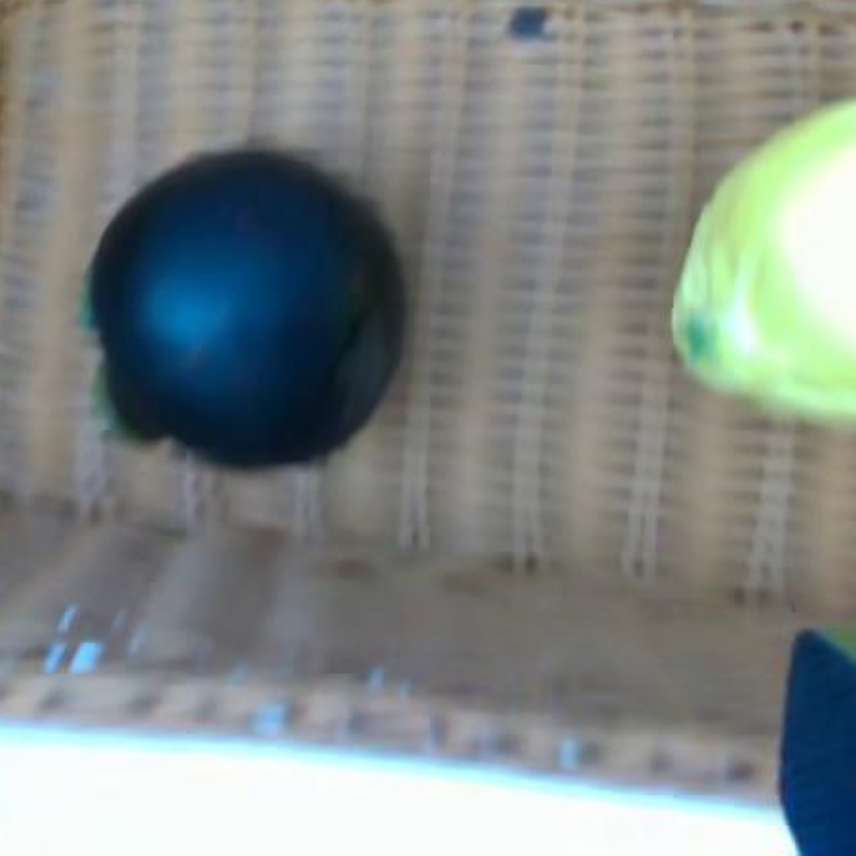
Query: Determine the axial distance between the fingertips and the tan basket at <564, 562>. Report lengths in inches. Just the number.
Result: 5.3
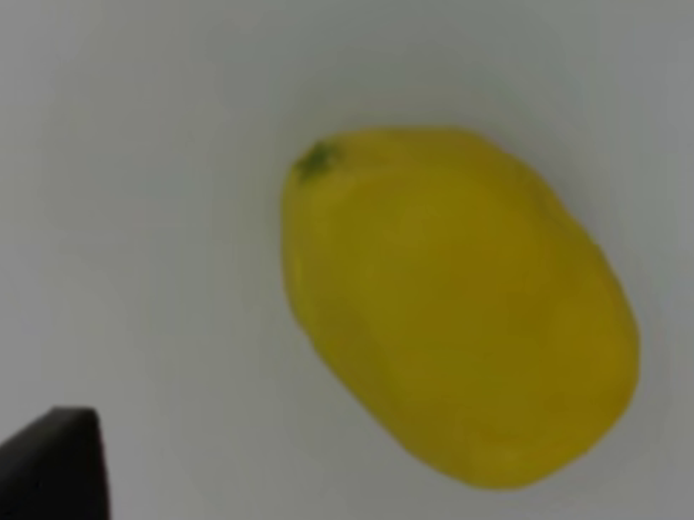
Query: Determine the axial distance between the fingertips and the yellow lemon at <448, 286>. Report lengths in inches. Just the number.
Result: 1.9
